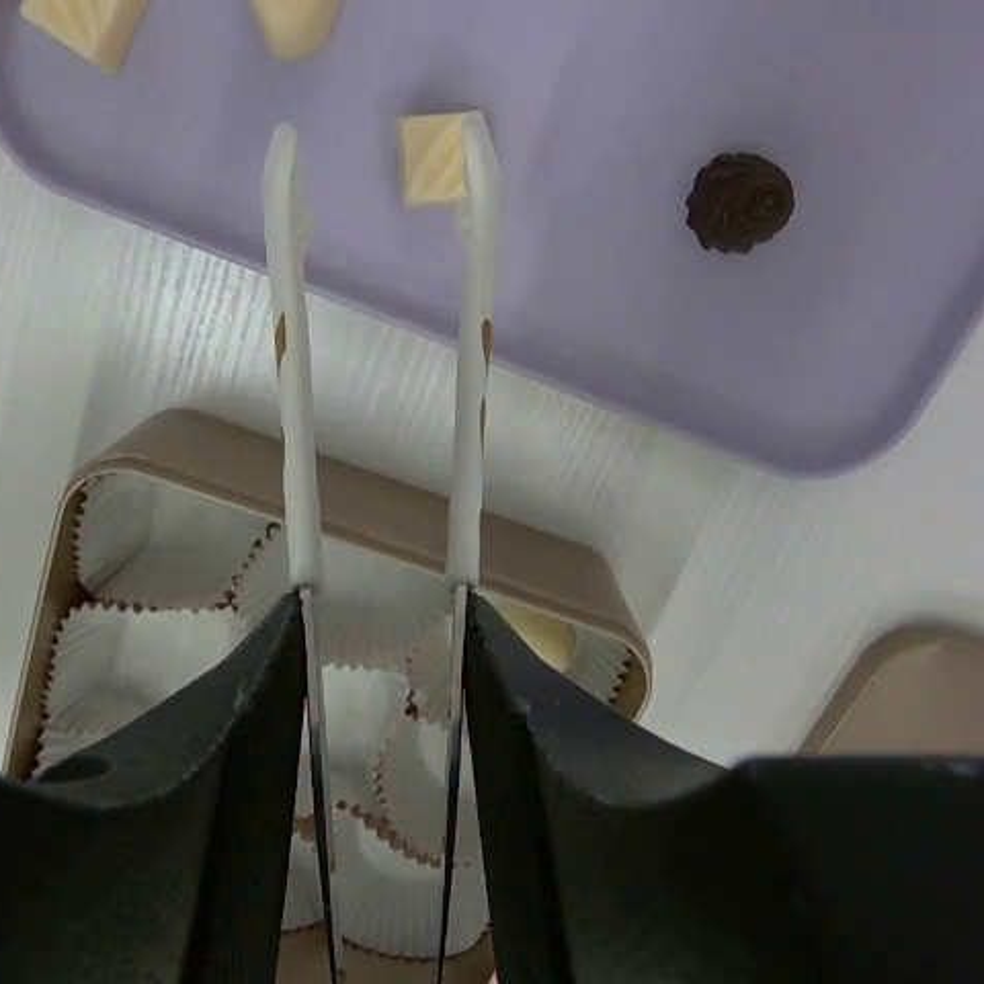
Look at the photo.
When handing tools across in bottom-to-top image order, which of the cream cube located at (89, 35) or the vacant paper cup located at (160, 544) passes over first?
=> The vacant paper cup
Suppose you tipped the photo onto its side so its top edge faced right. Which of the vacant paper cup located at (160, 544) or the cream cube located at (89, 35) would sit nearer the left edge?
=> The vacant paper cup
